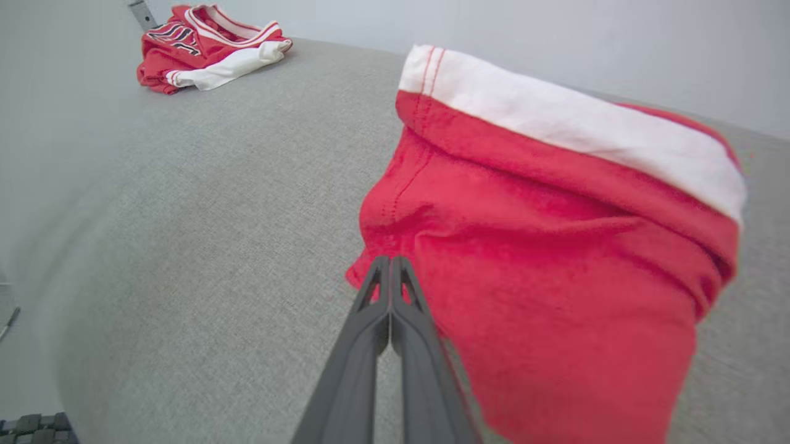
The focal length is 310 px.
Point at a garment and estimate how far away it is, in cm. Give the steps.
Pixel: (204, 48)
Edge pixels: (143, 53), (286, 38)
Size in pixels = √((286 - 143)² + (53 - 38)²) = 144 px
True size ≈ 18.0 cm
Depth = focal length · true size / size in pixels = 310 · 18.0 / 144 = 38.8 cm
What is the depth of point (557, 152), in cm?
12.8
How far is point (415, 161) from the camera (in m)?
0.153
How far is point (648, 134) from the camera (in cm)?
12.1
